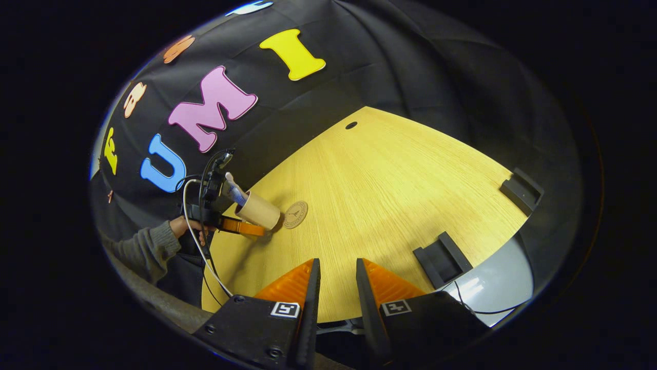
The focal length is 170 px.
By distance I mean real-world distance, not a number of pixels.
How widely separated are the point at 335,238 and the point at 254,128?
62.7 cm

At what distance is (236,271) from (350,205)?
1.473 feet

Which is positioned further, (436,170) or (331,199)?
(331,199)

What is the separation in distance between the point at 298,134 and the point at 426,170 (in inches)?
24.02

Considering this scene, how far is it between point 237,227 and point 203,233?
93 millimetres

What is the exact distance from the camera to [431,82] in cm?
38.4

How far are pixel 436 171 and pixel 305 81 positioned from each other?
62.5cm

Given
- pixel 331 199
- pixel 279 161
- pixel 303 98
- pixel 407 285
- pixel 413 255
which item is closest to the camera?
pixel 407 285

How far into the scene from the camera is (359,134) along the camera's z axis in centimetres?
52.3

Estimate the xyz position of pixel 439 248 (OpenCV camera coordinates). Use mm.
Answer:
(136, 84, 158)

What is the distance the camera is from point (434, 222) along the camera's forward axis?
197 mm

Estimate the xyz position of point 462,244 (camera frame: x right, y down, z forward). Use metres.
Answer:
(0.169, 0.080, 0.146)

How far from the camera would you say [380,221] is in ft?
0.853

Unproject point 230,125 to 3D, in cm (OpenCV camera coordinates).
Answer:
(-43.1, -31.4, 56.9)

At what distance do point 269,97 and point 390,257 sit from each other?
72.0cm

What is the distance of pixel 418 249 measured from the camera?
0.583 feet

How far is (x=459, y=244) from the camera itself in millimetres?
150

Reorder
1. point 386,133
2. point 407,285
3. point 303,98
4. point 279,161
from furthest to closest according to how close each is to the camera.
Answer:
point 279,161, point 303,98, point 386,133, point 407,285

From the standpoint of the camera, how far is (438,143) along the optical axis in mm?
283

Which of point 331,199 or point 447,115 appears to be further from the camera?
point 447,115

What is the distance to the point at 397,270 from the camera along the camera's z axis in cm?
18.5

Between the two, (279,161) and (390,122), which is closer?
(390,122)

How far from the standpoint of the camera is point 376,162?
0.374 m
